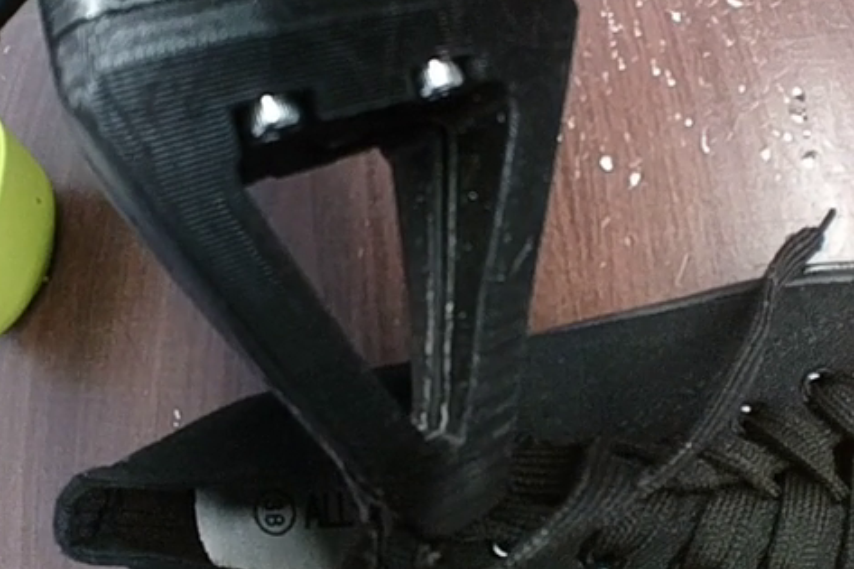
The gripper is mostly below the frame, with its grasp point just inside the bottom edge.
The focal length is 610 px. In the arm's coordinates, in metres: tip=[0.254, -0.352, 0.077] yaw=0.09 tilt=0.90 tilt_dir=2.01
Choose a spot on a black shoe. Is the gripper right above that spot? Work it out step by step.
Black shoe: pixel (800, 535)
Where the gripper would land: (399, 552)
Error right in the image ≈ 0.068 m
Error up in the image ≈ -0.003 m
Image right, in the arm's axes = (cos(yaw), sin(yaw)) = (cos(0.09), sin(0.09)) = (0.996, 0.090)
Image up, in the arm's axes = (-sin(yaw), cos(yaw)) = (-0.090, 0.996)
Move = error right × image right + error up × image up = 0.068 × (0.996, 0.090) + (-0.003) × (-0.090, 0.996) = (0.068, 0.003) m
Goal = tip + move = (0.254, -0.352) + (0.068, 0.003) = (0.322, -0.349) m
Distance to move = √(0.068² + 0.003²) = 0.068 m
Lined up (within 0.02 m)? 0.068 ≥ 0.02, so no
